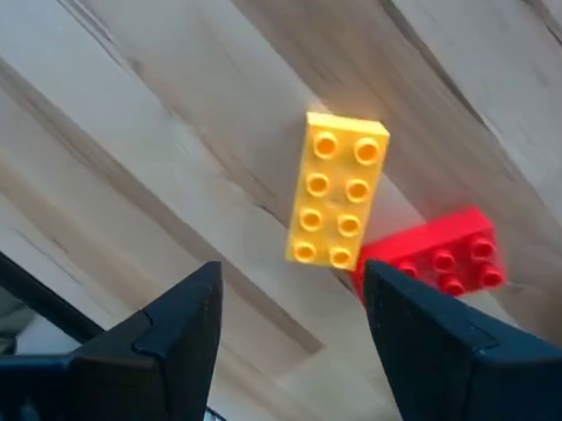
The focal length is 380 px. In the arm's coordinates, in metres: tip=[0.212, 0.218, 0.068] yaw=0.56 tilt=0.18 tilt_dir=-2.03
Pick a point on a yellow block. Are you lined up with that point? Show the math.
Yellow block: pixel (339, 191)
Where the gripper would land: (307, 191)
Gap right in the image ≈ 0.013 m
Gap up in the image ≈ 0.000 m
Image right, in the arm's axes = (cos(yaw), sin(yaw)) = (cos(0.56), sin(0.56)) = (0.847, 0.531)
Image up, in the arm's axes = (-sin(yaw), cos(yaw)) = (-0.531, 0.847)
Move = gap right * image right + gap up * image up = 0.013 * (0.847, 0.531) + 0.000 * (-0.531, 0.847) = (0.011, 0.007) m
New position = tip + move = (0.212, 0.218) + (0.011, 0.007) = (0.223, 0.225) m
Distance to move = sqrt(0.011^2 + 0.007^2) = 0.013 m
Lined up (within 0.02 m)? 0.013 < 0.02, so yes
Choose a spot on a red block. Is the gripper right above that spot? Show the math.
Red block: pixel (440, 256)
Where the gripper would land: (307, 191)
Gap right in the image ≈ 0.060 m
Gap up in the image ≈ -0.029 m
Image right, in the arm's axes = (cos(yaw), sin(yaw)) = (cos(0.56), sin(0.56)) = (0.847, 0.531)
Image up, in the arm's axes = (-sin(yaw), cos(yaw)) = (-0.531, 0.847)
Move = gap right * image right + gap up * image up = 0.060 * (0.847, 0.531) + (-0.029) * (-0.531, 0.847) = (0.066, 0.007) m
New position = tip + move = (0.212, 0.218) + (0.066, 0.007) = (0.278, 0.225) m
Distance to move = sqrt(0.066^2 + 0.007^2) = 0.066 m
Lined up (within 0.02 m)? 0.066 >= 0.02, so no
